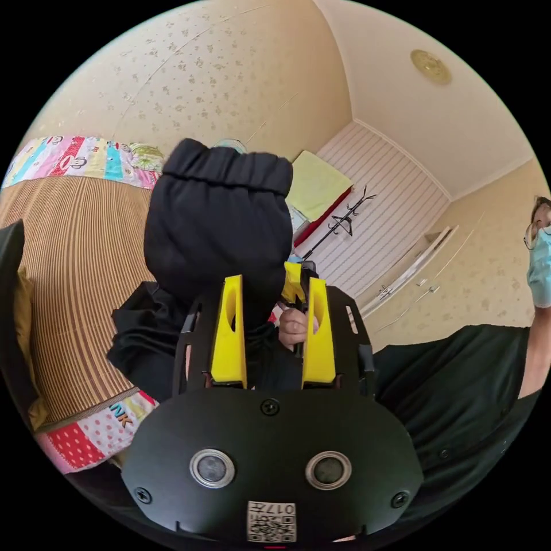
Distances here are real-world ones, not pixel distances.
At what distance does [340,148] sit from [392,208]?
167.7 cm

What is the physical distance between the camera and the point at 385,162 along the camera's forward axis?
2.368 meters

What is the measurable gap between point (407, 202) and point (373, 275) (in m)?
1.756

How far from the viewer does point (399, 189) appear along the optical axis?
244.0 centimetres

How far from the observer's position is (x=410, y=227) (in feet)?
8.368

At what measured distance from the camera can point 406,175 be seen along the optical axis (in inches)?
90.24

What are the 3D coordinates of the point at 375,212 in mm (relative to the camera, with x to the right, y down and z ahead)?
(1964, -1422, 2762)

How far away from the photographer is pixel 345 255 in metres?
3.247

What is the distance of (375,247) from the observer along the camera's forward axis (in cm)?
296.7

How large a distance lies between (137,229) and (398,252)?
385.5 centimetres

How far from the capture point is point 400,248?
9.006 ft

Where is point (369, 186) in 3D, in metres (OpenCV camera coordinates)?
(1.845, -1.942, 2.659)

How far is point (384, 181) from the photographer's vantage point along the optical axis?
2.512 meters

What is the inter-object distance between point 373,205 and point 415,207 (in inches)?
37.99

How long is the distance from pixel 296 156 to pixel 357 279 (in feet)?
9.442

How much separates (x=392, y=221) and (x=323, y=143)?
2.240 metres

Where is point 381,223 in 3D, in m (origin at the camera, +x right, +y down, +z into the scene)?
(2.098, -1.193, 2.779)

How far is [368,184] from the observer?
8.699 ft
